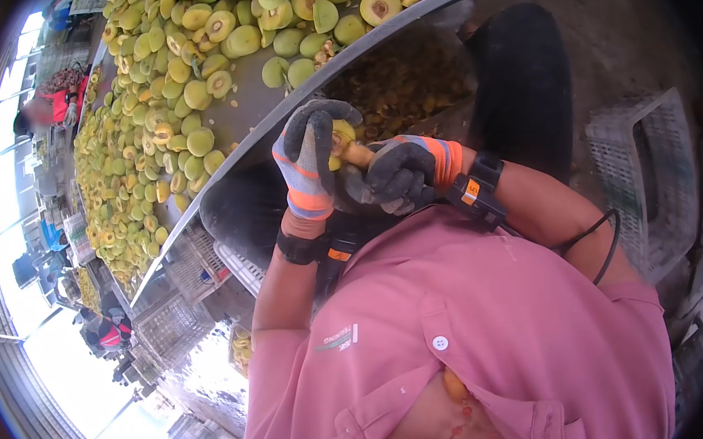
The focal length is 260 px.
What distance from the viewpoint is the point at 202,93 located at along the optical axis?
403 mm

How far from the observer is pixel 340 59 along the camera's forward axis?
0.965 feet

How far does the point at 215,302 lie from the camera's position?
4.895 ft

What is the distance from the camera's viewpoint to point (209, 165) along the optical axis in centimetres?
46.2

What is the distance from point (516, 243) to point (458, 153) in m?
0.13

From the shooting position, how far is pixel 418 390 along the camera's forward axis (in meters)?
0.14

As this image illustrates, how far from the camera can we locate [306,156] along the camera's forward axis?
0.23m

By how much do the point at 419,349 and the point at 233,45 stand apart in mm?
505

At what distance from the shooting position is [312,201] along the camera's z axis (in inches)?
10.36

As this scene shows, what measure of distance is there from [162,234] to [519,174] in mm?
925

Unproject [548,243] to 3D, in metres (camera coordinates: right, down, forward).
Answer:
(0.230, 0.027, 0.230)

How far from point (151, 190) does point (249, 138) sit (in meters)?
0.49

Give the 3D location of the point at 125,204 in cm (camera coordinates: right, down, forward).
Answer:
(-86.9, -6.4, 69.2)

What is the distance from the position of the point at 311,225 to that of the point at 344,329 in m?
0.13

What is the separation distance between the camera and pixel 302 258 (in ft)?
1.04

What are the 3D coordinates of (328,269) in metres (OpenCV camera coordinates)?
(-0.032, 0.069, 0.349)

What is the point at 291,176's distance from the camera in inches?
9.77
